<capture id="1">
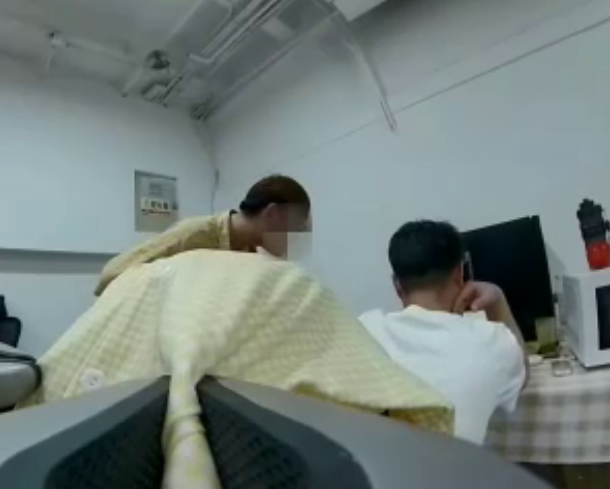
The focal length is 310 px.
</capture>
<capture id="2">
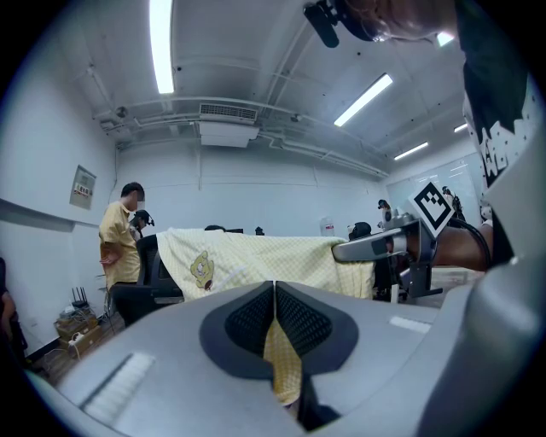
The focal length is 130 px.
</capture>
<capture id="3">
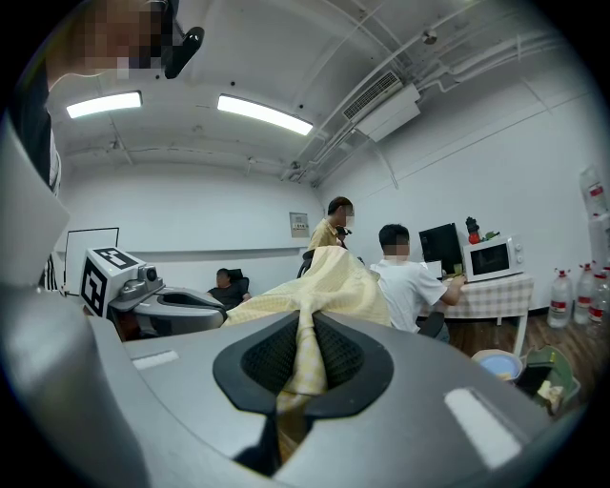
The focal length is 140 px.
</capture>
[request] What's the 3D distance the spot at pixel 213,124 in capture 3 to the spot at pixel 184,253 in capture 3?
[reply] They're about 220 centimetres apart.
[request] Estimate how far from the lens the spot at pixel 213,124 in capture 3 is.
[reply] 173 centimetres, roughly.
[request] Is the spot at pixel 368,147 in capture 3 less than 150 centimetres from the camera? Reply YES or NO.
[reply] NO.
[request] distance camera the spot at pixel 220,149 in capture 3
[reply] It's about 209 centimetres away.
